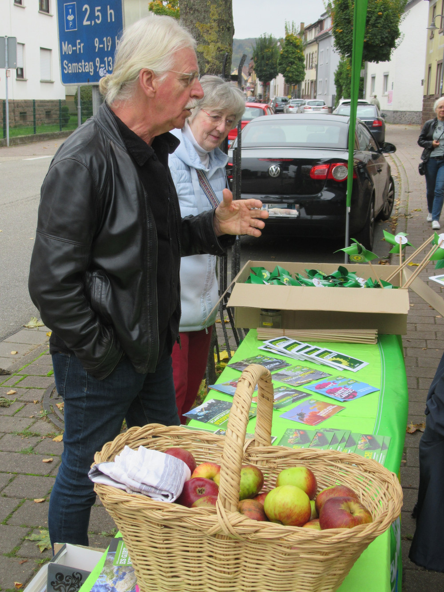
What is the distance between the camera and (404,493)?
2.80m

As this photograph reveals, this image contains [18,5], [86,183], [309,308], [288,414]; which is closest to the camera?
[86,183]

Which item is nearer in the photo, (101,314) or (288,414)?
(101,314)

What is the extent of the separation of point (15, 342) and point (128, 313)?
3.45m

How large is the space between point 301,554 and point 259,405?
0.48 metres

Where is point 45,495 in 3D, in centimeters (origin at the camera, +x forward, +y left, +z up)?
(287, 89, -100)

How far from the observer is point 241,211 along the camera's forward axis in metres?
2.27

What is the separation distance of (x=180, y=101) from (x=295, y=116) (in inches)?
234

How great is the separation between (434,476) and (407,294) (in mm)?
884

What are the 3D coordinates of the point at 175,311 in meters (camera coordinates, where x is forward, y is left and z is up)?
(2.04, 0.17, -0.06)

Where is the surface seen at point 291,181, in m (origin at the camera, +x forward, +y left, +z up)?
(6.43, -0.79, 1.29)

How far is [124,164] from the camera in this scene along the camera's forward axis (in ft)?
5.54

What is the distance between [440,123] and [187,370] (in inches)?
267

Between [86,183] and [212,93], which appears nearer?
[86,183]

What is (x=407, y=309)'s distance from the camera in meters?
2.51

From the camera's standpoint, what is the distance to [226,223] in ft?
7.49

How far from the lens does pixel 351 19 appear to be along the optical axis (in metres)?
28.3

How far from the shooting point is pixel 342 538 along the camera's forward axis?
3.43ft

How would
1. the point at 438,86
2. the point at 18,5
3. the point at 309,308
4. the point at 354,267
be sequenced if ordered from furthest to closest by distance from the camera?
the point at 438,86
the point at 18,5
the point at 354,267
the point at 309,308

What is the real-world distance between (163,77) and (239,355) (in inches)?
50.8

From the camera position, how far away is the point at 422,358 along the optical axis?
4414mm

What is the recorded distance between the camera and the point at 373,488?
4.30ft

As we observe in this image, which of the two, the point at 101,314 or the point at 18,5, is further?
the point at 18,5
